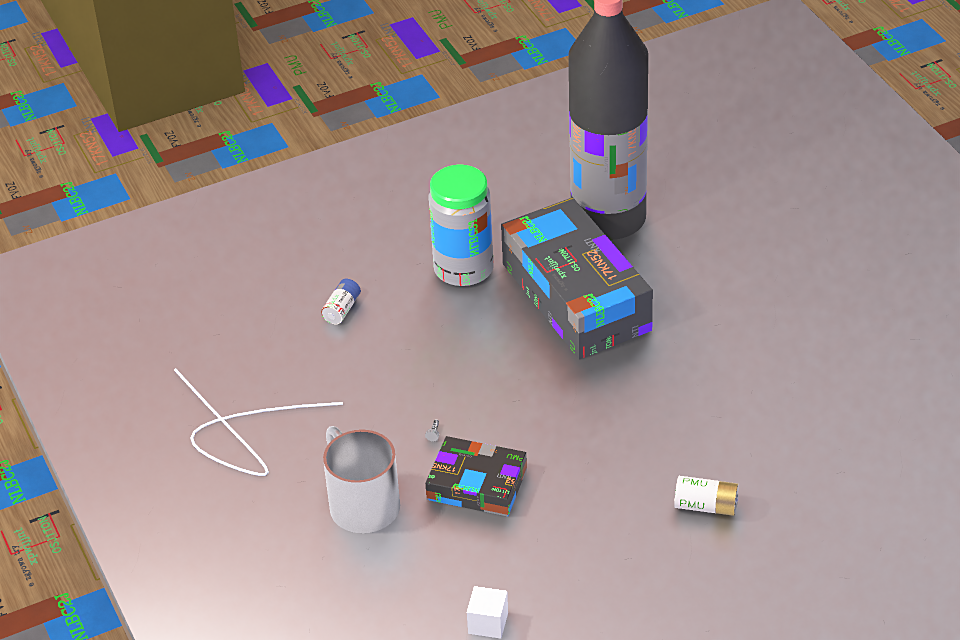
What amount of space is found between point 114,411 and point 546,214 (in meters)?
0.530

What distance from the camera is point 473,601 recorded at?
7.049 feet

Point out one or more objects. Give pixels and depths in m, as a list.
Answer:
- bottle [609,121]: 2.451 m
- battery [706,495]: 2.241 m

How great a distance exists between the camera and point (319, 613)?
7.178ft

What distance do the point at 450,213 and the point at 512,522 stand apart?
376 millimetres

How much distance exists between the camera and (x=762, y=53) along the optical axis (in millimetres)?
2817

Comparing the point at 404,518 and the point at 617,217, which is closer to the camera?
the point at 404,518

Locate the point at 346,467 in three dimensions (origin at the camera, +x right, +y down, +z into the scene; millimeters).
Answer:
(-137, 152, 2288)

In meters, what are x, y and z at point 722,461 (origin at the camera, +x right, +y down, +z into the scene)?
(0.252, 0.147, 2.313)

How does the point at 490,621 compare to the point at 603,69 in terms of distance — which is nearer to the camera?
the point at 490,621

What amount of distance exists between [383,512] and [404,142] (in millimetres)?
622

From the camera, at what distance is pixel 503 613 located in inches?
84.67

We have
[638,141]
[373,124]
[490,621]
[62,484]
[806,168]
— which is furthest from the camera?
[373,124]

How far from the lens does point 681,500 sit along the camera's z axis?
224.7 centimetres

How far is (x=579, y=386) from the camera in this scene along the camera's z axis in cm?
240.1

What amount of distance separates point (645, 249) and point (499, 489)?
0.426 meters

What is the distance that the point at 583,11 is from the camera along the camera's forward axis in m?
4.385

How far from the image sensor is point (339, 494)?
2.230 meters
